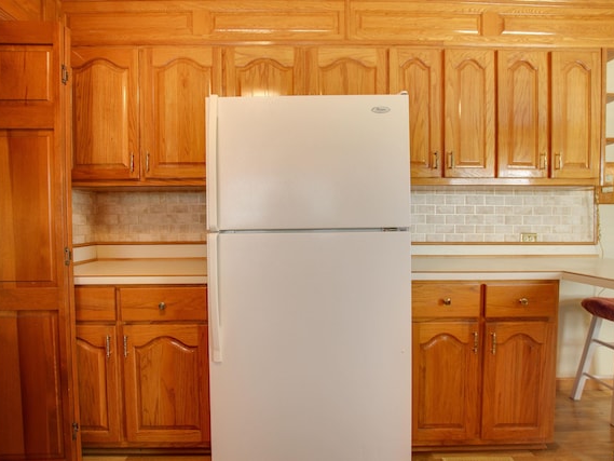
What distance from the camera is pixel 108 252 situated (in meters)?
2.13

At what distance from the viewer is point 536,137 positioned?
6.35ft

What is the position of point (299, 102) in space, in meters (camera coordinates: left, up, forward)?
(0.03, 0.49, 1.31)

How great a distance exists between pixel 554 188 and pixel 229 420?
2308 millimetres

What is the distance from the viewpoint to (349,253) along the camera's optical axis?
1326 mm

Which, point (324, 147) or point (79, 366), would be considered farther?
point (79, 366)

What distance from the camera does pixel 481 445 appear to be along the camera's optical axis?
1700 mm

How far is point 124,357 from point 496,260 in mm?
2054

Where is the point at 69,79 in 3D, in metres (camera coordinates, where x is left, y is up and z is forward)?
(1.03, 0.65, 1.47)

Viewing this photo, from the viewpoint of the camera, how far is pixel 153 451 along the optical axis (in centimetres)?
168

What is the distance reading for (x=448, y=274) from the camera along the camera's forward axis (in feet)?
5.34

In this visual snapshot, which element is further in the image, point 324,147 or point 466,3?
point 466,3

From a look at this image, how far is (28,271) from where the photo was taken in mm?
1439

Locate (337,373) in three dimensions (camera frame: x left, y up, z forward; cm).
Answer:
(-12, -55, 135)

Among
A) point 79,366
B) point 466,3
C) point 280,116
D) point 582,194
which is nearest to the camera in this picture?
point 280,116

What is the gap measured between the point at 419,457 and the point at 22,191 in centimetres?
214

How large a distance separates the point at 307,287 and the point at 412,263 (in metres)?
0.83

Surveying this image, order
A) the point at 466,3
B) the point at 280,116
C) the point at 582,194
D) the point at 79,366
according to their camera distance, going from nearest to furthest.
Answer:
the point at 280,116, the point at 79,366, the point at 466,3, the point at 582,194

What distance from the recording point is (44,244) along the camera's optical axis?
1441 mm

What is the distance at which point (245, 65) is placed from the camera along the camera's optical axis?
183 centimetres

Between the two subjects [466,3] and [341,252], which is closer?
[341,252]

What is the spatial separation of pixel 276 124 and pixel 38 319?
51.3 inches

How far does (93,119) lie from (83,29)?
471 mm
